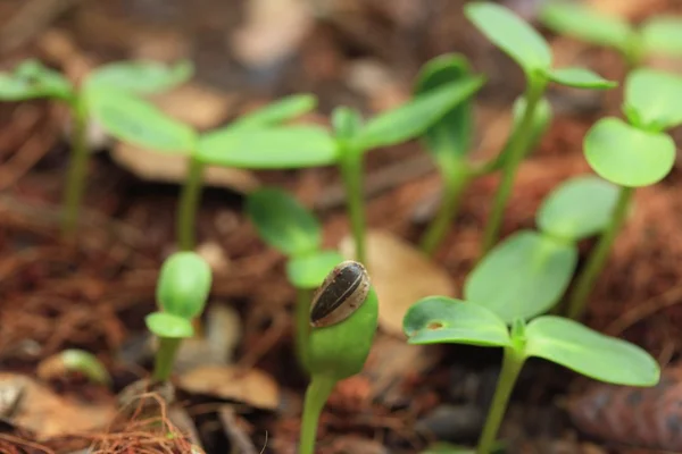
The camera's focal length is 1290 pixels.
| depth to the green leaf seen at (269, 148) (meters) | 0.266 |
| the dry brown leaf seen at (399, 276) width across (meters) | 0.019 |
| the dry brown leaf seen at (399, 276) distance from the seedling sprout seen at (177, 305) (meters) | 0.066 |
| the sunflower seedling seen at (214, 143) z-depth (meters) | 0.270 |
| depth of the dry brown leaf seen at (399, 276) (meters) | 0.289 |
| camera-to-small green shoot seen at (298, 251) distance (meters) | 0.268 |
